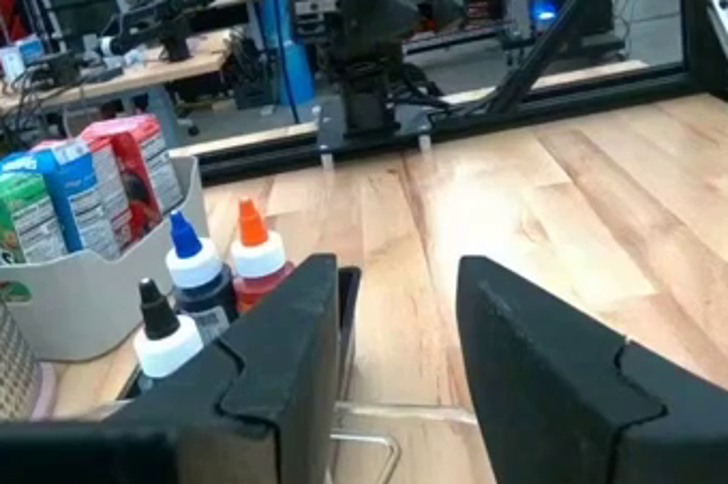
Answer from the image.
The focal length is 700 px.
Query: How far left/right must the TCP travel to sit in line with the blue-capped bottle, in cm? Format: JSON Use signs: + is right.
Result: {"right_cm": -8.1}
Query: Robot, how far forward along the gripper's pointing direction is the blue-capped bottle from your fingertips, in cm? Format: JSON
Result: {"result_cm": 23.0}
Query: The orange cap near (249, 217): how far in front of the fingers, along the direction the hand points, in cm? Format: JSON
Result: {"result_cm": 23.7}
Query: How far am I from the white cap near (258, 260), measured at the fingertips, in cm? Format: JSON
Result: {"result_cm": 25.8}
